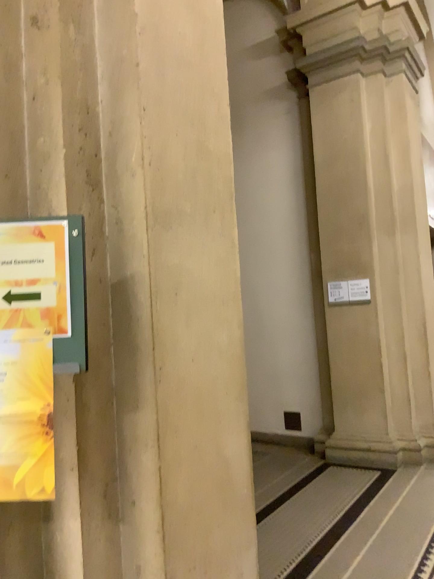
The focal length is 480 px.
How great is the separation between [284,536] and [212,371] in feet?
6.98

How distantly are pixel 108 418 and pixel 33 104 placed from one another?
104 cm

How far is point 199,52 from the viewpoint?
6.05 feet

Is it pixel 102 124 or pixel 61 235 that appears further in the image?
pixel 102 124

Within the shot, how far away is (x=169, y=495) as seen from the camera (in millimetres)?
1495

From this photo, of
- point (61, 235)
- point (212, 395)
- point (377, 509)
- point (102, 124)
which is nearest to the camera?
point (61, 235)

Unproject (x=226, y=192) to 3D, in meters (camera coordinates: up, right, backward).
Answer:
(0.38, 0.03, -1.92)

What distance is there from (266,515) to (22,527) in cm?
256

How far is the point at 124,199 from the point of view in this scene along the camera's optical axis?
60.4 inches

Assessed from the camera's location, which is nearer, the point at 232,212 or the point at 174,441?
the point at 174,441

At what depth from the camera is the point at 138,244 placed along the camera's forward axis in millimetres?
1510

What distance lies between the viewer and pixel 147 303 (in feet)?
4.94

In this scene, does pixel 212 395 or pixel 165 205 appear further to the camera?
pixel 212 395

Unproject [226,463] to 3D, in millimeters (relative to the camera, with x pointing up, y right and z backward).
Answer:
(-638, 30, -1754)

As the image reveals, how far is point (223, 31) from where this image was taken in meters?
2.12

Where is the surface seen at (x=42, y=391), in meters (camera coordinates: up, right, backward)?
(-0.26, -0.44, -1.21)

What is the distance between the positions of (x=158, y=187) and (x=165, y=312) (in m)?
0.41

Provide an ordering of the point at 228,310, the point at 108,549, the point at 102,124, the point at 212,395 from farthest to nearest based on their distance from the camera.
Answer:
1. the point at 228,310
2. the point at 212,395
3. the point at 102,124
4. the point at 108,549

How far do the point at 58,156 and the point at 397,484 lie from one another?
388 cm

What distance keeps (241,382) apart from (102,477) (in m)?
0.63

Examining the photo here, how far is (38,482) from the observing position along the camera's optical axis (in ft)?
3.89

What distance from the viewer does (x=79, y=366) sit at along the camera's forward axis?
124 centimetres

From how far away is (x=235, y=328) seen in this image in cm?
188
